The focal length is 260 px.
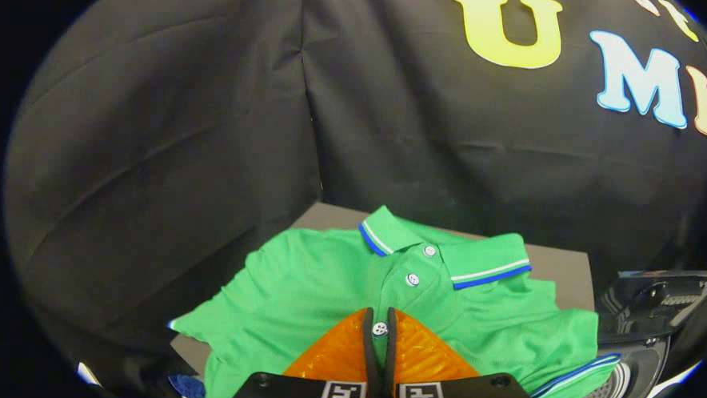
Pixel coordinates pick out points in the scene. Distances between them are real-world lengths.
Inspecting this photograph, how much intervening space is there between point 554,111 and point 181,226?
109.8 cm

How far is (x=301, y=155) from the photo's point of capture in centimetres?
79.6

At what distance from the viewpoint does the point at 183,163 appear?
575mm

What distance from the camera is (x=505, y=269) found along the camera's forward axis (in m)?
0.207

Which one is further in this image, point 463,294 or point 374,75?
point 374,75

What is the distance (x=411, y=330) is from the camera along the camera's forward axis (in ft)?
0.357

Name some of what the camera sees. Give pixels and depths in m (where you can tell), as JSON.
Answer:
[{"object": "grey table", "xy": [565, 274], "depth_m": 0.212}, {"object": "washing machine", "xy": [629, 358]}, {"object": "green polo shirt", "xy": [349, 286]}]

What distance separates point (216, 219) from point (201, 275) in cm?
22.2

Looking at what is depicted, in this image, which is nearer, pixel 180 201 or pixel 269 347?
pixel 269 347

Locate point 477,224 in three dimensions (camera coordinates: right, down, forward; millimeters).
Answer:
(422, 99, 818)

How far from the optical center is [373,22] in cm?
58.7

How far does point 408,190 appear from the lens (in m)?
0.864

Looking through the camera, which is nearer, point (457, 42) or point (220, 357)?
point (220, 357)

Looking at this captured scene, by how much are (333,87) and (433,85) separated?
0.289 m

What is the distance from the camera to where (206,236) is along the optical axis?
2.236ft

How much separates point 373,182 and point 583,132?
2.316ft

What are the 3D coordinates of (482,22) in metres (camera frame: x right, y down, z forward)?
(0.327, -0.568, 0.494)

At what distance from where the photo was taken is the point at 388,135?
0.782 meters
